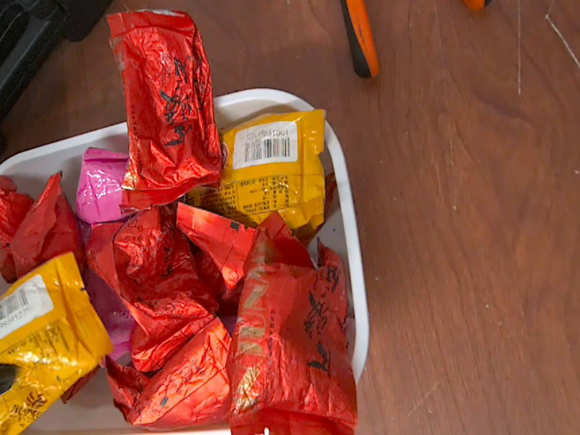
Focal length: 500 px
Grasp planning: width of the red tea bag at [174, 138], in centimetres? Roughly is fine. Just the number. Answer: 4
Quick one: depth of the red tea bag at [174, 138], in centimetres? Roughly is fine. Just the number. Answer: 26
